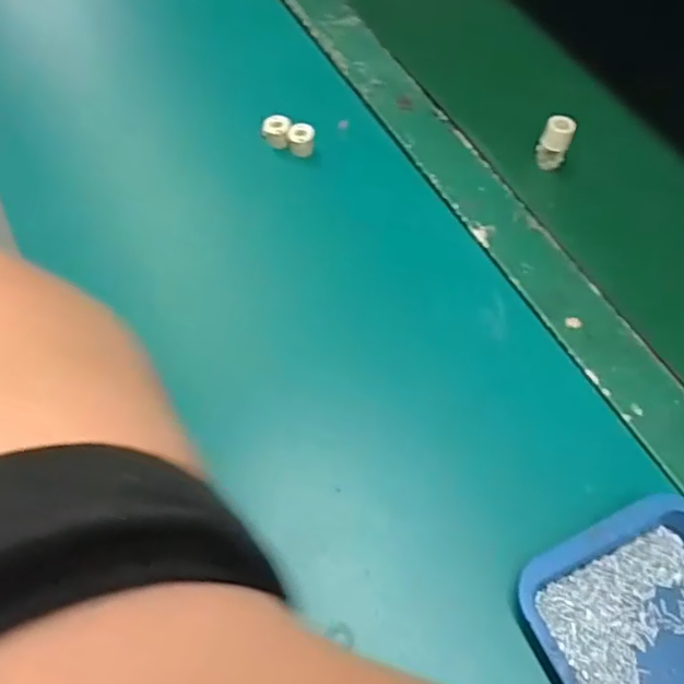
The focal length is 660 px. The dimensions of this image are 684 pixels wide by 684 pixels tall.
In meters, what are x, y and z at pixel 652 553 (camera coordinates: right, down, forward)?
(0.177, 0.120, 0.375)

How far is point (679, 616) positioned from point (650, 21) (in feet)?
2.270

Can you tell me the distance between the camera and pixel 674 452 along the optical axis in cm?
41.0

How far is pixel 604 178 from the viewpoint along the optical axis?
0.590 m

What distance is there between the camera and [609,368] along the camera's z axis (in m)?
0.438

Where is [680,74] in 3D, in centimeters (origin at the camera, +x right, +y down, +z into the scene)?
(38.8, -30.7, 75.5)

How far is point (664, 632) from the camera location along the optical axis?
1.170 feet

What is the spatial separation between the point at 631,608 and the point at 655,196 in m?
0.364

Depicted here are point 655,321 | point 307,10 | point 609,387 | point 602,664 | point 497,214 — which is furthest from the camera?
point 307,10

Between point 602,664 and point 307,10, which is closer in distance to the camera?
point 602,664

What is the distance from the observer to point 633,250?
0.573 meters

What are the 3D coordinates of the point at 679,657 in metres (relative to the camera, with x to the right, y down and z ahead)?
(0.179, 0.167, 0.351)

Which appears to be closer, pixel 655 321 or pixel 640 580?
pixel 640 580

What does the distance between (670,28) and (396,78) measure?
0.400 meters

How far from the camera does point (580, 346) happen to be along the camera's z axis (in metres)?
0.446

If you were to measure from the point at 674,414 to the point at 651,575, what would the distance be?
0.106m

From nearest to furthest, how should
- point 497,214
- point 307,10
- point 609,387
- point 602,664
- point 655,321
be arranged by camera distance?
point 602,664, point 609,387, point 497,214, point 655,321, point 307,10

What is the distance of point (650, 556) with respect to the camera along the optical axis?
374mm

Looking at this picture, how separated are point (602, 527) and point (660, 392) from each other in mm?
110

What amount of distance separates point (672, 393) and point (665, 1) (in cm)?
55.7

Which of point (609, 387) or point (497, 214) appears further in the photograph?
point (497, 214)

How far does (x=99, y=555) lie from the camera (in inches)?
2.56

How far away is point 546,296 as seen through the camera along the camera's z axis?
0.465 meters
